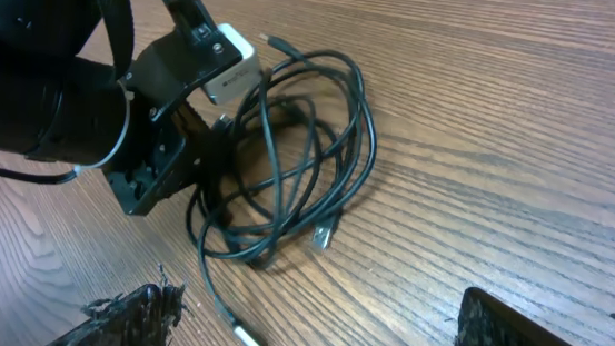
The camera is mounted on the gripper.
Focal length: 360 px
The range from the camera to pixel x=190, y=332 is 27.3 cm.
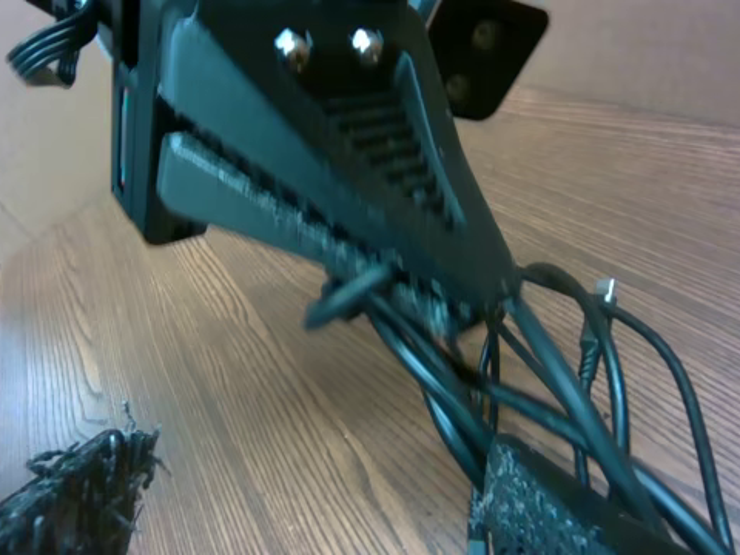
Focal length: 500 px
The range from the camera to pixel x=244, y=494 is 32.8 cm.
